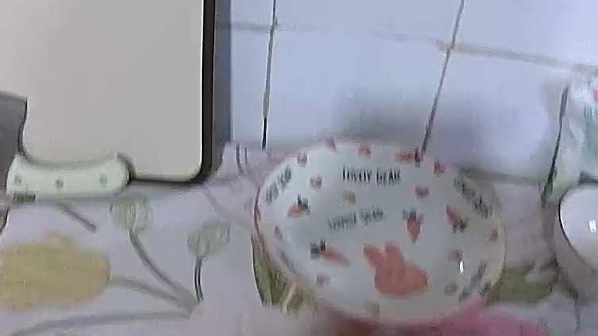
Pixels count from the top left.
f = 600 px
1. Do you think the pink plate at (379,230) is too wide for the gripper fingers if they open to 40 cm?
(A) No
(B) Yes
(A)
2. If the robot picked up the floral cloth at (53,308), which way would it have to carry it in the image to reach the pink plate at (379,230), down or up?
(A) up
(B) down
(A)
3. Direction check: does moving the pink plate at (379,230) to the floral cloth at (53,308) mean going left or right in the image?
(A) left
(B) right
(A)
